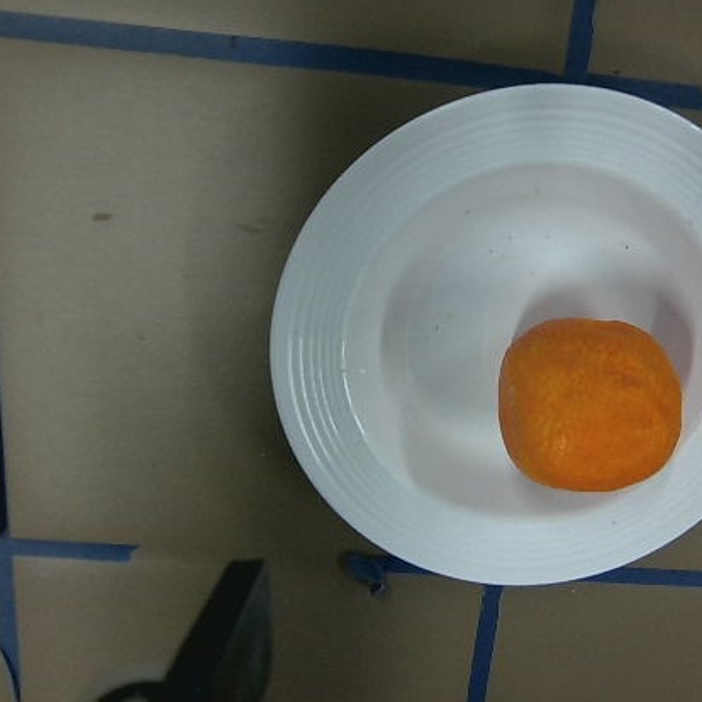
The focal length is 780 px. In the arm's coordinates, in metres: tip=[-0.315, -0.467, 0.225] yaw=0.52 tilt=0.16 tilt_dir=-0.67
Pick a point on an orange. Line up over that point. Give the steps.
Orange: at (589, 387)
Where the gripper would land: (438, 305)
Gap right in the picture ≈ 0.060 m
Gap up in the picture ≈ -0.024 m
Picture right, in the arm's axes = (cos(yaw), sin(yaw)) = (cos(0.52), sin(0.52)) = (0.868, 0.497)
Picture up, in the arm's axes = (-sin(yaw), cos(yaw)) = (-0.497, 0.868)
Move = gap right × picture right + gap up × picture up = 0.060 × (0.868, 0.497) + (-0.024) × (-0.497, 0.868) = (0.064, 0.009) m
Target = tip + move = (-0.315, -0.467) + (0.064, 0.009) = (-0.251, -0.458) m
Length of the move = √(0.064² + 0.009²) = 0.065 m
Lined up before moving (within 0.02 m)? 0.065 ≥ 0.02, so no
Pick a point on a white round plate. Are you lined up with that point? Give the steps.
White round plate: at (524, 206)
Where the gripper would land: (438, 305)
Gap right in the picture ≈ 0.038 m
Gap up in the picture ≈ 0.047 m
Picture right, in the arm's axes = (cos(yaw), sin(yaw)) = (cos(0.52), sin(0.52)) = (0.868, 0.497)
Picture up, in the arm's axes = (-sin(yaw), cos(yaw)) = (-0.497, 0.868)
Move = gap right × picture right + gap up × picture up = 0.038 × (0.868, 0.497) + 0.047 × (-0.497, 0.868) = (0.010, 0.060) m
Target = tip + move = (-0.315, -0.467) + (0.010, 0.060) = (-0.305, -0.407) m
Length of the move = √(0.010² + 0.060²) = 0.061 m
Lined up (within 0.02 m)? 0.061 ≥ 0.02, so no
